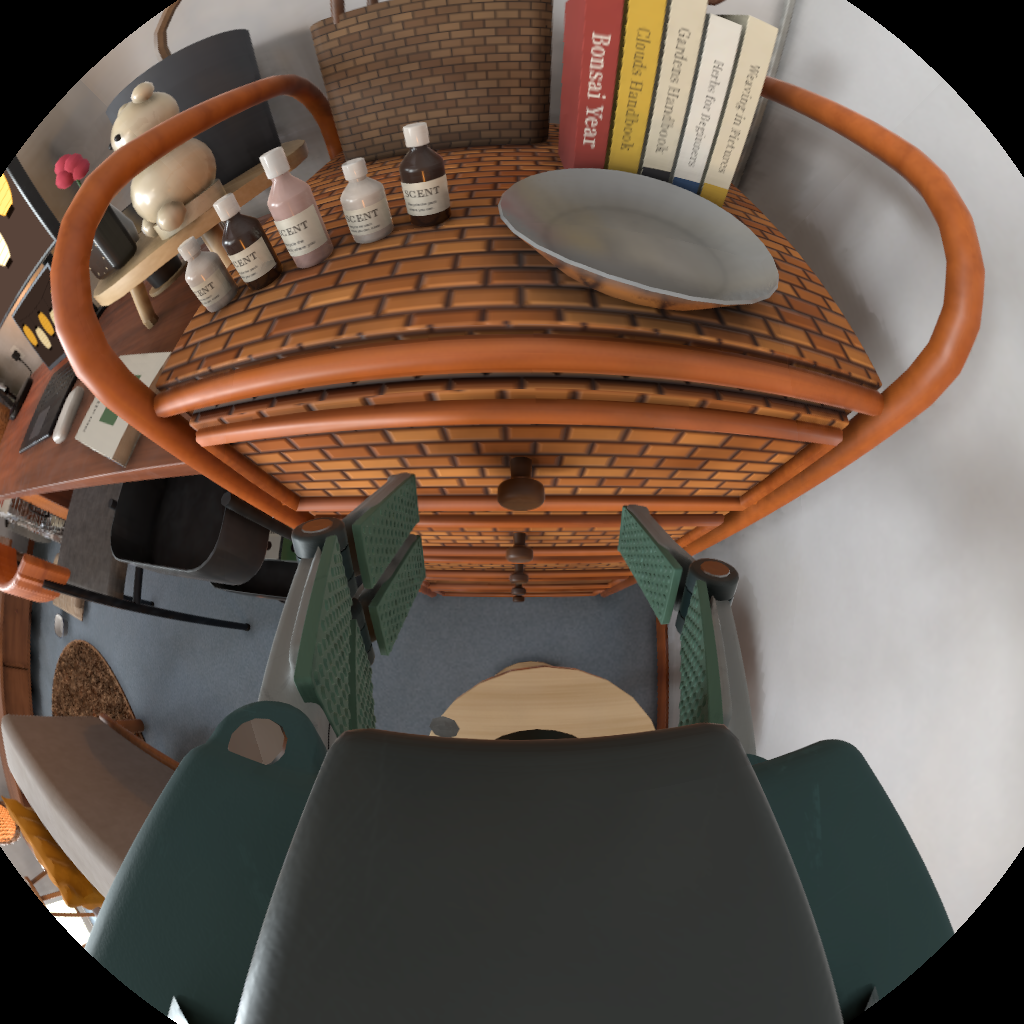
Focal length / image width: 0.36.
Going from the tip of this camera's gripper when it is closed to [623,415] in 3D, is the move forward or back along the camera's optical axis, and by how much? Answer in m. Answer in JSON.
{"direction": "back", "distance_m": 0.028}

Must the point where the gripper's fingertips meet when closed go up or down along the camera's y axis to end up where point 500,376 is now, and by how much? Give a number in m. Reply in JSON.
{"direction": "up", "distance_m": 0.071}

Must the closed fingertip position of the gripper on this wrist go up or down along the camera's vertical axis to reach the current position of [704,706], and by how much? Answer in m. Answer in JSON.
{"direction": "down", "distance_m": 0.030}

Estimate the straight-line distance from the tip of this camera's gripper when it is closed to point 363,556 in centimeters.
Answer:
7.7

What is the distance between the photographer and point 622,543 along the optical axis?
0.186 metres

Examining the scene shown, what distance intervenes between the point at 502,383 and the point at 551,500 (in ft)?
0.395

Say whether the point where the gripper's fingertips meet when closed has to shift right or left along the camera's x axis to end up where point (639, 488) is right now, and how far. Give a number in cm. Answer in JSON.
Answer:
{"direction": "right", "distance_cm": 8.3}

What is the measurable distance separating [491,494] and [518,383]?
0.118 m

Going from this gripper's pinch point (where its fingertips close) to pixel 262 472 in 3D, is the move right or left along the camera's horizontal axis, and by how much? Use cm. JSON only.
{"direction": "left", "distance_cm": 17.2}

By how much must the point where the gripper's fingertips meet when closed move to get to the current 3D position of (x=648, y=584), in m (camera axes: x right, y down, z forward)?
(0.054, 0.016, -0.028)

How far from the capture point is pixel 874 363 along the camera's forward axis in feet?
0.741

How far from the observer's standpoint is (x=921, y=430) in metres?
0.179

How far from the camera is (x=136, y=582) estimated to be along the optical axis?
0.494 metres

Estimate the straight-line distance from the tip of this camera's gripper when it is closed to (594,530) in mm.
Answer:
181

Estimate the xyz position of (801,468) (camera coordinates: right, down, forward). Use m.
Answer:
(0.181, -0.027, 0.180)

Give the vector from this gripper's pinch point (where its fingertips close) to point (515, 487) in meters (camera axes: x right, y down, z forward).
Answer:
(-0.002, -0.027, 0.013)

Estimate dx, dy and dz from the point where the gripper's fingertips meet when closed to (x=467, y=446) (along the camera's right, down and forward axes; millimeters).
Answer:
(-27, -49, 15)

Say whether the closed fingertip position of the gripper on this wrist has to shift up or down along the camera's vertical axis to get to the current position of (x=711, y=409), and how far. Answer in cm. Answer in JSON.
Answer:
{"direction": "up", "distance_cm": 6.2}

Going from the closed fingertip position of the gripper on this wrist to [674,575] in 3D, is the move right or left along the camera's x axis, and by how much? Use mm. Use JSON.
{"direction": "right", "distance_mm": 55}

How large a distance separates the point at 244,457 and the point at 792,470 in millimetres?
348
